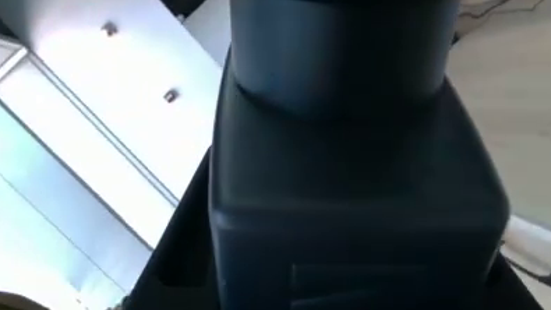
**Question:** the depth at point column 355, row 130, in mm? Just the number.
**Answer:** 64

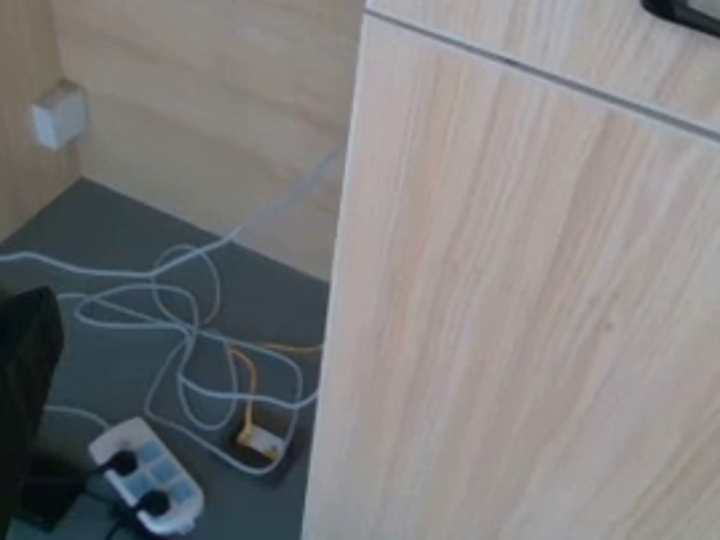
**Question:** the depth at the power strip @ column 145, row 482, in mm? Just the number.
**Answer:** 1138

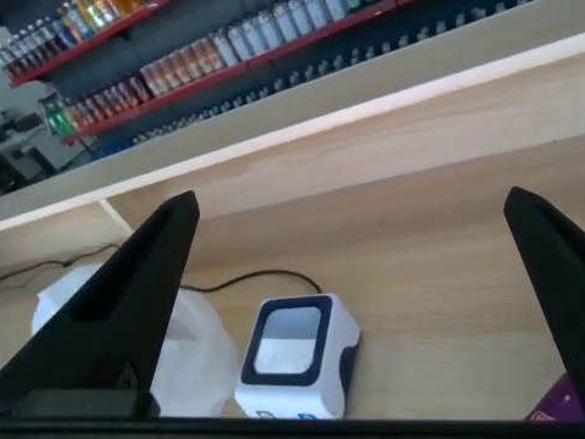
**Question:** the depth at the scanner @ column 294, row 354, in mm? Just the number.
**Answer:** 372

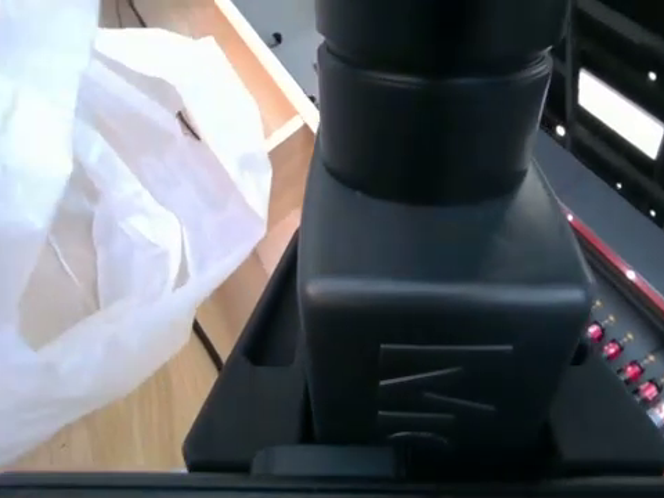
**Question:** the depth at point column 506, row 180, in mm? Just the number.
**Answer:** 65

